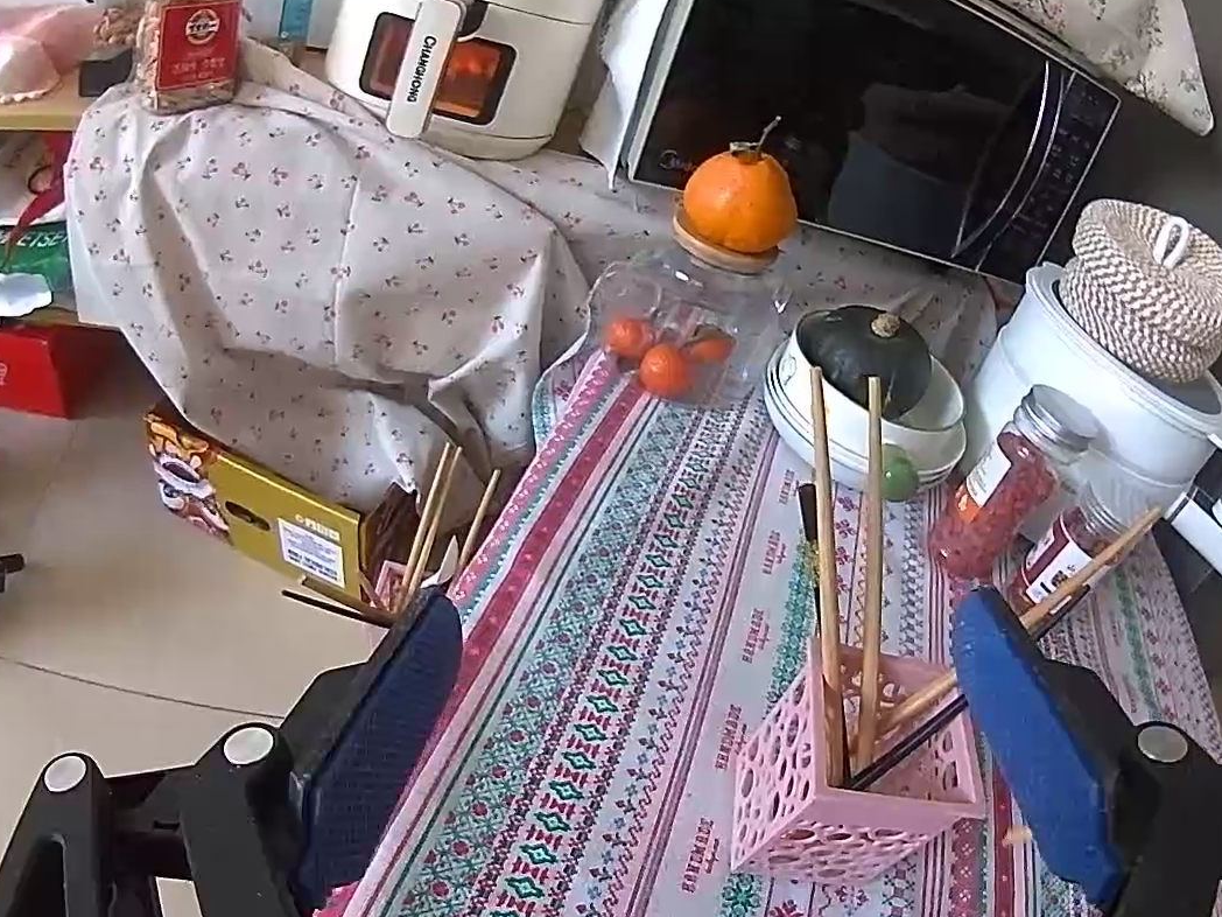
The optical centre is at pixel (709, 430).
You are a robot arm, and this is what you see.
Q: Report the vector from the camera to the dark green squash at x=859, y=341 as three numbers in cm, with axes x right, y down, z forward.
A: (11.1, -5.3, 53.6)
